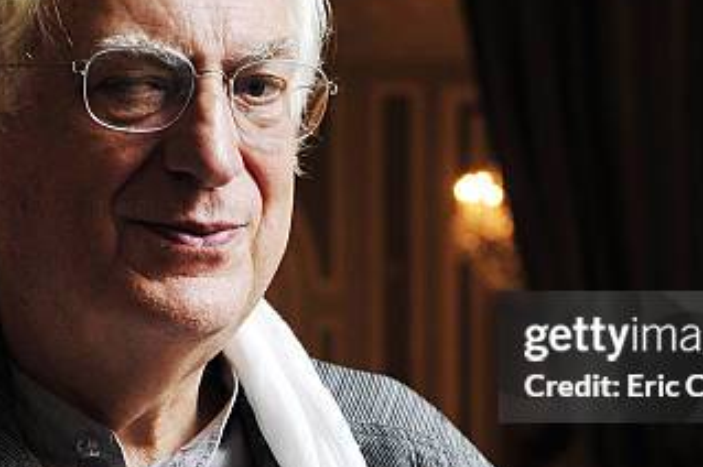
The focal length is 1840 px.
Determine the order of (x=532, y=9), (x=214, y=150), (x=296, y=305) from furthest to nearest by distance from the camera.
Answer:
(x=296, y=305), (x=532, y=9), (x=214, y=150)

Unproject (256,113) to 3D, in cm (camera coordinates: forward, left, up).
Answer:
(129, 7, 8)

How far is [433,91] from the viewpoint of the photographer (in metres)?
9.74

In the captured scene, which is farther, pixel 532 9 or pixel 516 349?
pixel 532 9

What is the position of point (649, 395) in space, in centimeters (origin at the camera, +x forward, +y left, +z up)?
(390, -63, -34)

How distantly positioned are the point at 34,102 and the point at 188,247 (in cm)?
15

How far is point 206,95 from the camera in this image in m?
1.25

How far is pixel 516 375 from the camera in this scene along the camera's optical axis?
3023mm

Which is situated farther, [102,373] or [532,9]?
[532,9]

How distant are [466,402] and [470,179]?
4.70 ft

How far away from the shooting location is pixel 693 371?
3.39 m

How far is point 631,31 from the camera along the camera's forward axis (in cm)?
443

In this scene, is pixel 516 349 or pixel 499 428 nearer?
pixel 516 349

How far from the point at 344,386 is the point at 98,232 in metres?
0.29

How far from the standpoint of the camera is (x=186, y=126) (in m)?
1.26

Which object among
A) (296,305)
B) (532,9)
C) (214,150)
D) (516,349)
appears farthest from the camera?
(296,305)

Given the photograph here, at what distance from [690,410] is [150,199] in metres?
2.92

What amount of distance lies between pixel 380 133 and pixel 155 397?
27.3 ft

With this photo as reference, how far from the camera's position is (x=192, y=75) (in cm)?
125

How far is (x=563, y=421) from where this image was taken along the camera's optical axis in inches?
183

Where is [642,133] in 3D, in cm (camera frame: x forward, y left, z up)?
(445, -71, 24)

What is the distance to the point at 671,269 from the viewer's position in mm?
4452

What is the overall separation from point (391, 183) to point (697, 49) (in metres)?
5.20
